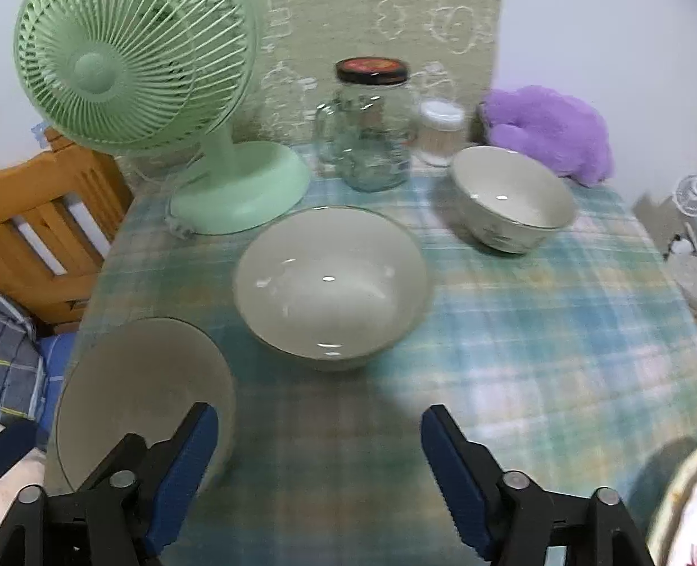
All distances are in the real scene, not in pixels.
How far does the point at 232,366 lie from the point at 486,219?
232 millimetres

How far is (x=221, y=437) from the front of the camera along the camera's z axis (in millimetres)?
153

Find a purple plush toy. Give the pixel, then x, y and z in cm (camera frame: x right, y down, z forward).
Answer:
(546, 132), at (26.2, -20.3, 37.2)

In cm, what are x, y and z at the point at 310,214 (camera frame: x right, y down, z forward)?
(-2.7, -5.1, 25.1)

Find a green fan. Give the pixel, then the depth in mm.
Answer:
(136,48), 152 mm

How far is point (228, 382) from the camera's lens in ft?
0.534

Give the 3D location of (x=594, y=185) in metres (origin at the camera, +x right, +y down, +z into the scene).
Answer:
(0.374, -0.158, 0.414)

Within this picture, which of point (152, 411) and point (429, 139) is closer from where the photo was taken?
point (152, 411)

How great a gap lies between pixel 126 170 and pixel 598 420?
66.2 cm

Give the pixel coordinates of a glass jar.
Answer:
(372, 127)

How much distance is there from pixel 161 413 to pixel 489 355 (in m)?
0.243

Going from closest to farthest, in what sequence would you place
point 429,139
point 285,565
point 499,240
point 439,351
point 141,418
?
point 285,565 → point 141,418 → point 439,351 → point 499,240 → point 429,139

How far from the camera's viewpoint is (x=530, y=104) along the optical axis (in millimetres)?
372

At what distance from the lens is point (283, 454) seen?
0.675 feet

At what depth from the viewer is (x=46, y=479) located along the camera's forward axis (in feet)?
0.559

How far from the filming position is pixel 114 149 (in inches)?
9.25

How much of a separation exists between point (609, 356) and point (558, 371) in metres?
0.069

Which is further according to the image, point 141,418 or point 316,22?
point 316,22

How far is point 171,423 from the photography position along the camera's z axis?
0.192m

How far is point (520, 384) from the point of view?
234 mm
